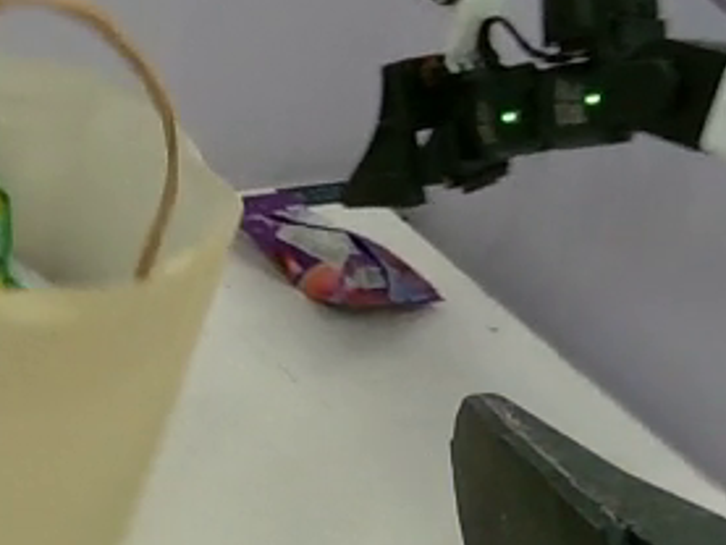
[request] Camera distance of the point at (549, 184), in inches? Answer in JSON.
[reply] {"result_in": 39.0}
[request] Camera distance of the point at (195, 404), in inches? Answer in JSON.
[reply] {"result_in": 27.6}
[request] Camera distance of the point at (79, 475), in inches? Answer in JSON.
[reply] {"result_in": 16.9}
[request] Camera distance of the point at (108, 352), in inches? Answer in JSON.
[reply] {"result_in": 14.8}
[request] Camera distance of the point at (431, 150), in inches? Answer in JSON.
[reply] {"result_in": 29.0}
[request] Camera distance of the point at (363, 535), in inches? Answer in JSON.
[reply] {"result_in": 26.1}
